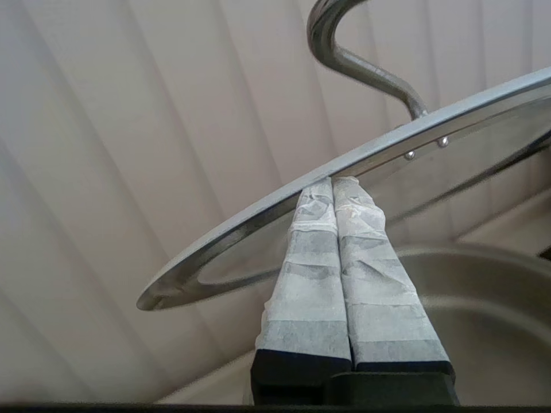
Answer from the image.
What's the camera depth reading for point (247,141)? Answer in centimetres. about 37.7 centimetres
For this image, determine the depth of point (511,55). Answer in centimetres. about 42.7 centimetres
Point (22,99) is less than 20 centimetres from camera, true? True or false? false
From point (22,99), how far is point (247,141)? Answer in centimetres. about 18.6 centimetres
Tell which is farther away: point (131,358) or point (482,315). point (131,358)
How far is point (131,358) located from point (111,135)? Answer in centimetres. about 26.1 centimetres
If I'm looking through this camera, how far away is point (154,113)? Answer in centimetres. about 34.3 centimetres
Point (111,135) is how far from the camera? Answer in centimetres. about 34.0 centimetres
